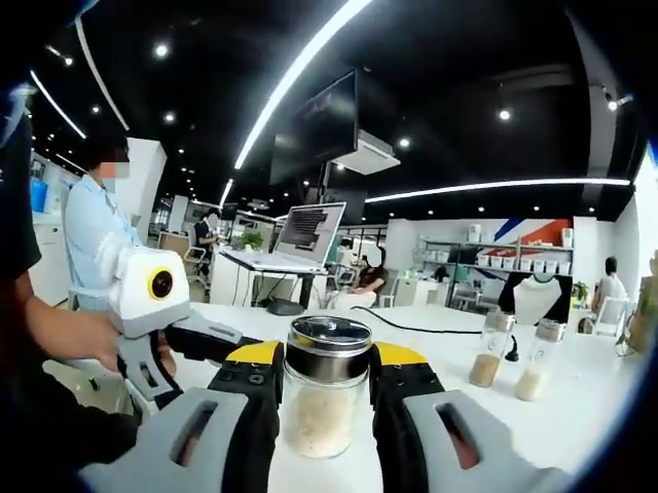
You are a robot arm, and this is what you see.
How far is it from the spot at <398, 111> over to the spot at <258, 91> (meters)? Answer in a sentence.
Going straight from the spot at <398, 111> to the spot at <258, 91> covers 1.983 m.
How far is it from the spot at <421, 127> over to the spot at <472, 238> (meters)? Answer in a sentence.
Going straight from the spot at <421, 127> to the spot at <472, 238> covers 3.089 m.
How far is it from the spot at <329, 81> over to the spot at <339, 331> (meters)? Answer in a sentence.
Going straight from the spot at <329, 81> to the spot at <339, 331> covers 2.971 m.
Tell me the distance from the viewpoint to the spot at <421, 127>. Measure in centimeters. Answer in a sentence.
The depth of the spot at <421, 127> is 264.3 cm.
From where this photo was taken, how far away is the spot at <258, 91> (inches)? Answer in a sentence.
From the viewpoint of this photo, the spot at <258, 91> is 95.1 in away.
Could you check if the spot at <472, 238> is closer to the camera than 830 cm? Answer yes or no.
Yes.
